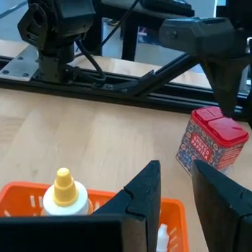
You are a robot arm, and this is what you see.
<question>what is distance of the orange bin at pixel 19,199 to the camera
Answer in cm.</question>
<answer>20.2 centimetres.</answer>
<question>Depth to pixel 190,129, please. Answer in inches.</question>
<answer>11.0 inches.</answer>
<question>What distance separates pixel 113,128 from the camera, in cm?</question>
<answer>35.4 centimetres.</answer>
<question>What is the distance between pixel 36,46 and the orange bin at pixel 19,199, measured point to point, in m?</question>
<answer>0.238 metres.</answer>
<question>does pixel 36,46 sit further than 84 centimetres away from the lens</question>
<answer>No.</answer>
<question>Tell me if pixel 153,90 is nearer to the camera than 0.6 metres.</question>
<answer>Yes.</answer>
